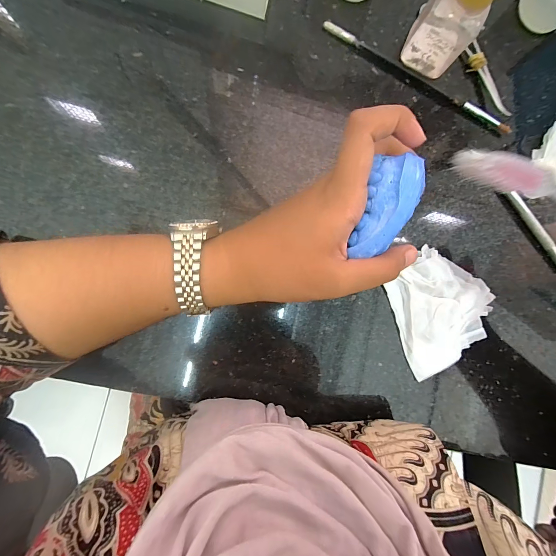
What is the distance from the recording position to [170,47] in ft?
0.76

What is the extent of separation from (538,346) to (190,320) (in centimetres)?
30.9

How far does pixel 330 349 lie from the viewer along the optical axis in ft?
0.78

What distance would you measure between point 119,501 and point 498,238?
1.115 feet

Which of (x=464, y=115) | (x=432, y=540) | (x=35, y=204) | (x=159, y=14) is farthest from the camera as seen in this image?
(x=464, y=115)

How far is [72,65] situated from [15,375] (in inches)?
8.82

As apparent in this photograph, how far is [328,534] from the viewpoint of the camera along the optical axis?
14.8 cm

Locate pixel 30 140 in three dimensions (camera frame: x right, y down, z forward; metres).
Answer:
(-0.182, -0.101, 0.214)

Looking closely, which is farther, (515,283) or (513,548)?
(515,283)

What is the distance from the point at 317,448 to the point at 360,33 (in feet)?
1.07

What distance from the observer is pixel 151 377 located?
0.21m

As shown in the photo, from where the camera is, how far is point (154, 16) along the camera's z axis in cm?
23.5

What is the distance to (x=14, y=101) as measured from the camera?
0.21 m

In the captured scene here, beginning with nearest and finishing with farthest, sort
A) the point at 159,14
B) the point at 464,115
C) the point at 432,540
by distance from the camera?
the point at 432,540, the point at 159,14, the point at 464,115

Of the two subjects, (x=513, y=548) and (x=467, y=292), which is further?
(x=467, y=292)

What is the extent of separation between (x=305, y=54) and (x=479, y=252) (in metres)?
0.23

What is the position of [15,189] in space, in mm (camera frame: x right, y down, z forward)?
(-190, -64, 210)

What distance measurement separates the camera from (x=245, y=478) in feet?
0.48

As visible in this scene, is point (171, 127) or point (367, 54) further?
point (367, 54)

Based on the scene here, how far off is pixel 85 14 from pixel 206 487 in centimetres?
33.4

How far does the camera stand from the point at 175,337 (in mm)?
221

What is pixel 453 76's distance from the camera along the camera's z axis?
26.8 centimetres

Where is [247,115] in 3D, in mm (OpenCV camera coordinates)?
(-25, -133, 238)
